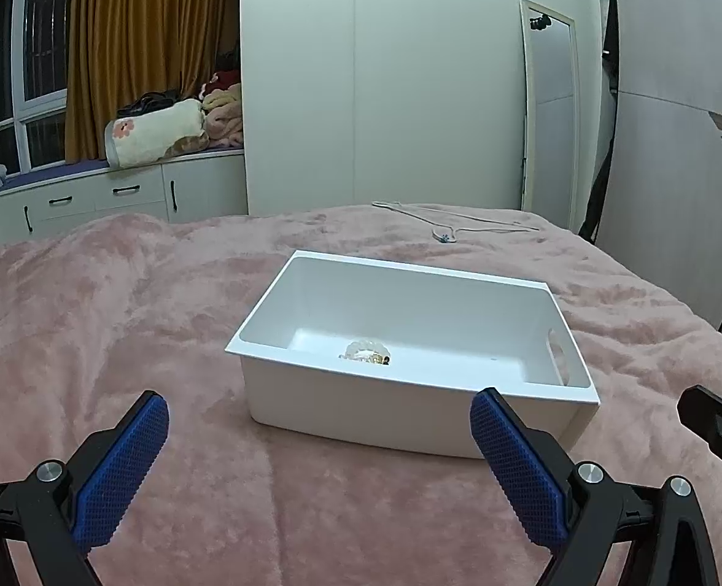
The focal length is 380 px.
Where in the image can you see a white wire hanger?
[446, 229]

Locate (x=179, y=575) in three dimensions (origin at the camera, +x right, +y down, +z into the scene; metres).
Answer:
(-0.111, 0.187, 0.173)

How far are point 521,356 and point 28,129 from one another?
8.856 ft

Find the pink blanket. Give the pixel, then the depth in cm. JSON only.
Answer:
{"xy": [66, 356], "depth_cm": 30.3}

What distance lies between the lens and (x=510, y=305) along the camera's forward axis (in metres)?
0.394

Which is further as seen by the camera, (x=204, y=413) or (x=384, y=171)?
(x=384, y=171)

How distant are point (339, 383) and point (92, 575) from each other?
0.769 ft

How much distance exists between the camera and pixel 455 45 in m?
1.230

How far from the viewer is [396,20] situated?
111.9 centimetres

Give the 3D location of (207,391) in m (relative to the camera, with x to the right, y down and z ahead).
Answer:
(-0.144, 0.095, 0.330)

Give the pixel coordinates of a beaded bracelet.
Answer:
(366, 351)

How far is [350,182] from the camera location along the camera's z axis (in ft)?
4.433

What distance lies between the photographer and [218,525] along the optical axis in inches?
8.52

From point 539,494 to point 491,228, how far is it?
29.72 inches

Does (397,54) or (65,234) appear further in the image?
(397,54)

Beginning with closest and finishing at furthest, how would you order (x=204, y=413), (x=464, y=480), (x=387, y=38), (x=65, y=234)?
(x=464, y=480)
(x=204, y=413)
(x=65, y=234)
(x=387, y=38)

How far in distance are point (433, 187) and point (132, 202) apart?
1307 millimetres

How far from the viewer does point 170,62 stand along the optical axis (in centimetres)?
155.8

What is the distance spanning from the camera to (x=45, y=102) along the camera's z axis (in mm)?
1426

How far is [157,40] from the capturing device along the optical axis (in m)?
1.470

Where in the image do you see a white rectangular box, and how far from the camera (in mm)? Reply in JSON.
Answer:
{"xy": [312, 417], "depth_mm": 300}
